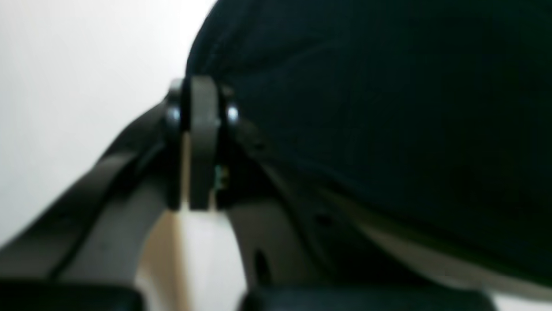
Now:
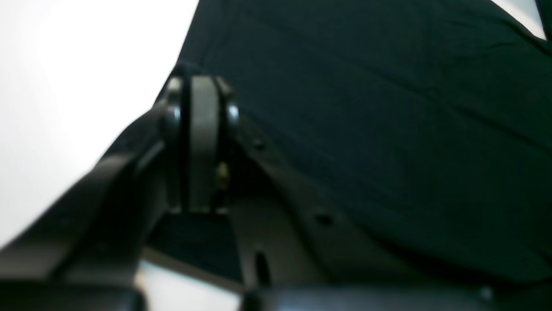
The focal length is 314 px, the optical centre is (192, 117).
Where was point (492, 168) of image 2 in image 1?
out of view
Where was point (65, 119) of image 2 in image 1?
out of view
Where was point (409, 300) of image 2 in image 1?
on the gripper
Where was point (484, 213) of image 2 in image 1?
out of view
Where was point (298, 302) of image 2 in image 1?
on the gripper
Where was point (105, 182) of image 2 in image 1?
on the gripper
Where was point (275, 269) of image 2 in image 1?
on the gripper
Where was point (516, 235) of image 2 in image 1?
out of view
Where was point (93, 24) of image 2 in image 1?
out of view
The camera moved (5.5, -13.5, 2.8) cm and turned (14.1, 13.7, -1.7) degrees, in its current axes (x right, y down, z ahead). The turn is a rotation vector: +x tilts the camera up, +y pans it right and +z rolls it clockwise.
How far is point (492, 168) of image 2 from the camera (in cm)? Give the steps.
Match in image 1: out of view, so can't triangulate
Estimated depth ≈ 29.5 cm
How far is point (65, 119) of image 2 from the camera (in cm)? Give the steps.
Match in image 1: out of view, so can't triangulate
Estimated depth ≈ 22.5 cm
